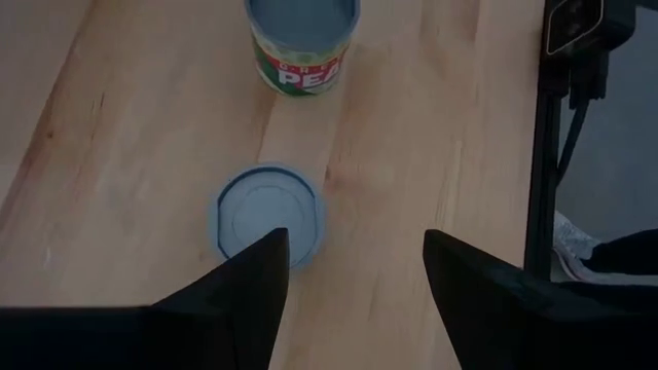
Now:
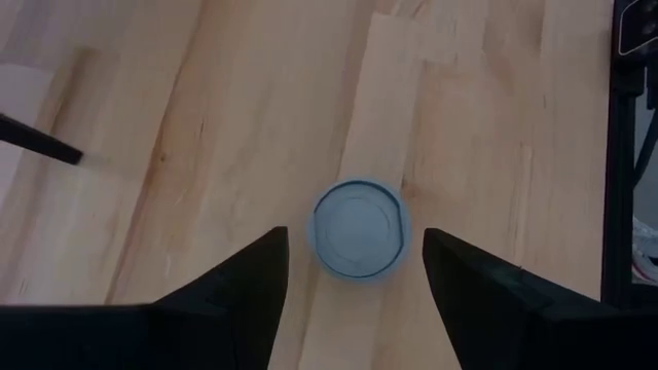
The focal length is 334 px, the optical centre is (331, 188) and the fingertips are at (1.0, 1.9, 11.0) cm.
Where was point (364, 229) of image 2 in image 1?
[275, 220]
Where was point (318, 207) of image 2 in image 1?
[224, 195]
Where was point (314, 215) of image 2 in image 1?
[218, 204]
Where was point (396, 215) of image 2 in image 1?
[311, 206]
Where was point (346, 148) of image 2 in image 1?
[268, 131]
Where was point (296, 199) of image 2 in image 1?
[206, 187]
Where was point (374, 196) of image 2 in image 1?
[289, 185]
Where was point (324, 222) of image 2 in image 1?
[230, 212]
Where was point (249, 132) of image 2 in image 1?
[156, 110]
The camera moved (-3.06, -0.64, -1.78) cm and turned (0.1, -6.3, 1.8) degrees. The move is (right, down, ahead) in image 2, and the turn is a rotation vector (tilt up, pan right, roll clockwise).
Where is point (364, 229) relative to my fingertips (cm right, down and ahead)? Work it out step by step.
In image 1: (275, 220)
Lens distortion: small
With the camera's turn undone = (275, 220) rotated by (-0.1, 6.3, -1.8) degrees = (313, 221)
Shift in x = 313 - 364 = -51 px
Pixels from centre = 313 - 331 = -18 px
Depth = (focal length * move right - pixels from centre * move ahead) / shift = (334 * (-3.06) - (-18) * (-1.78)) / (-51) = (-1022.04 - 32.04) / (-51) = -1054.08 / (-51) = 20.7 cm
Right of the camera = (x - centre x) * depth / focal length = (364 - 331) * 20.7 / 334 = 2.0 cm
Down from the camera = (y - centre y) * depth / focal length = (229 - 188) * 20.7 / 334 = 2.5 cm
From the fingertips = (right, down, depth) - fingertips = (2.0, 2.5, 20.7) - (1.0, 1.9, 11.0) = (1.0, 0.6, 9.7) cm
Would closing now pinch that exact spot? no
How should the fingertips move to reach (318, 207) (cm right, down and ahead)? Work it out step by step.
In image 1: (224, 195)
Lens distortion: small
With the camera's turn undone = (224, 195) rotated by (-0.1, 6.3, -1.8) degrees = (264, 198)
Shift in x = 264 - 318 = -54 px
Pixels from centre = 264 - 331 = -67 px
Depth = (focal length * move right - pixels from centre * move ahead) / shift = (334 * (-3.06) - (-67) * (-1.78)) / (-54) = (-1022.04 - 119.26) / (-54) = -1141.3 / (-54) = 21.1 cm
Right of the camera = (x - centre x) * depth / focal length = (318 - 331) * 21.1 / 334 = -0.8 cm
Down from the camera = (y - centre y) * depth / focal length = (207 - 188) * 21.1 / 334 = 1.2 cm
From the fingertips = (right, down, depth) - fingertips = (-0.8, 1.2, 21.1) - (1.0, 1.9, 11.0) = (-1.8, -0.7, 10.1) cm
Would closing now pinch that exact spot? no
